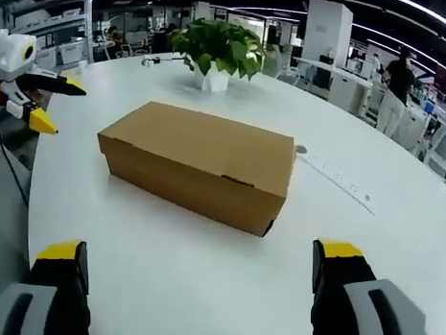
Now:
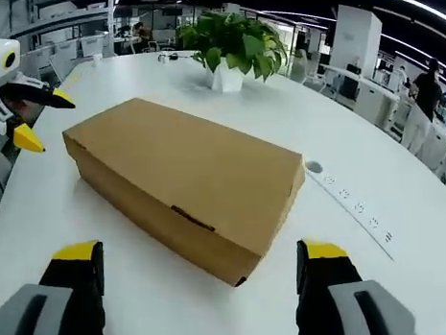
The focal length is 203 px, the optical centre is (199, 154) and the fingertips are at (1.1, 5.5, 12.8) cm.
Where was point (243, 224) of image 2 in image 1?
[268, 180]
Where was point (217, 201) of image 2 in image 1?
[247, 169]
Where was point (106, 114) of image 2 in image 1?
[131, 116]
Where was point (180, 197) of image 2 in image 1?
[222, 168]
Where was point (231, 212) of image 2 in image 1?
[258, 174]
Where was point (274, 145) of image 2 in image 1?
[272, 132]
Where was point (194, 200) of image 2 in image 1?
[233, 169]
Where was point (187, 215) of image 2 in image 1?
[233, 179]
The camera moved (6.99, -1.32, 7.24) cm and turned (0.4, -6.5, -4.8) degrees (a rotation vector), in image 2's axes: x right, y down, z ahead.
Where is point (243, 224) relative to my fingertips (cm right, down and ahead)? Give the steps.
Same point in image 1: (268, 180)
Lens distortion: small
With the camera's turn undone = (268, 180) rotated by (-0.4, 6.5, 4.8) degrees = (292, 190)
Shift in x = 292 − 243 = 49 px
Pixels from centre = 292 − 199 = 93 px
Depth = (focal length × move right − pixels from centre × move ahead) / shift = (203 × 6.99 − 93 × 7.24) / 49 = (1418.97 − 673.32) / 49 = 745.65 / 49 = 15.2 cm
Right of the camera ≈ 3.5 cm
Down from the camera ≈ 5.5 cm
From the fingertips = (right, down, depth) − fingertips = (3.5, 5.5, 15.2) − (1.1, 5.5, 12.8) = (2.4, 0.0, 2.4) cm
Is that point where the fingertips would close? no
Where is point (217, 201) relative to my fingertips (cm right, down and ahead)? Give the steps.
Same point in image 1: (247, 169)
Lens distortion: small
With the camera's turn undone = (247, 169) rotated by (-0.4, 6.5, 4.8) degrees = (271, 176)
Shift in x = 271 − 217 = 54 px
Pixels from centre = 271 − 199 = 72 px
Depth = (focal length × move right − pixels from centre × move ahead) / shift = (203 × 6.99 − 72 × 7.24) / 54 = (1418.97 − 521.28) / 54 = 897.69 / 54 = 16.6 cm
Right of the camera = (x − centre x) × depth / focal length = (217 − 199) × 16.6 / 203 = 1.5 cm
Down from the camera = (y − centre y) × depth / focal length = (201 − 154) × 16.6 / 203 = 3.8 cm
From the fingertips = (right, down, depth) − fingertips = (1.5, 3.8, 16.6) − (1.1, 5.5, 12.8) = (0.4, -1.7, 3.8) cm
Is that point where the fingertips would close? no
